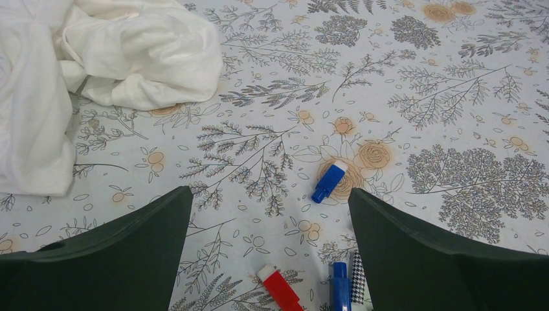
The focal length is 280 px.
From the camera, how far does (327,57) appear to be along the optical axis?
1.010ft

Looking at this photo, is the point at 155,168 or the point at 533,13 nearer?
the point at 155,168

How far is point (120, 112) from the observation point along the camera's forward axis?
259mm

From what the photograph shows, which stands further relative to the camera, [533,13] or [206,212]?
[533,13]

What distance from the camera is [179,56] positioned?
253mm

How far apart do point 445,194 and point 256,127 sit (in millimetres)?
172

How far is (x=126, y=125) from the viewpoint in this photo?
0.829 ft

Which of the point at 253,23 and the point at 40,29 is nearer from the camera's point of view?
the point at 40,29

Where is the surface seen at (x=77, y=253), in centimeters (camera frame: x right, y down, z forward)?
(-4.8, 2.3, 6.6)

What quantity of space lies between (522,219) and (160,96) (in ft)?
1.052

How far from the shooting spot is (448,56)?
0.317 m

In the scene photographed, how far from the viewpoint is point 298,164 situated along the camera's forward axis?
9.42 inches

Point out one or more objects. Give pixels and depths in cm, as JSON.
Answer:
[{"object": "crumpled white cloth", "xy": [98, 58], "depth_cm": 22.0}, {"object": "blue cap", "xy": [329, 182], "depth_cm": 21.9}, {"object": "red cap", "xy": [280, 287], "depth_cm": 18.0}]

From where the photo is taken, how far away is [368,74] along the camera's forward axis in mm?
297

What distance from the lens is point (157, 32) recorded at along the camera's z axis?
24.0cm

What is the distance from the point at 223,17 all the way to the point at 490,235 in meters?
0.349

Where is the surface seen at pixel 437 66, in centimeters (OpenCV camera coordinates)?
(18.0, -10.3, 30.8)

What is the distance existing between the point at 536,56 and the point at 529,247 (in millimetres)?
245
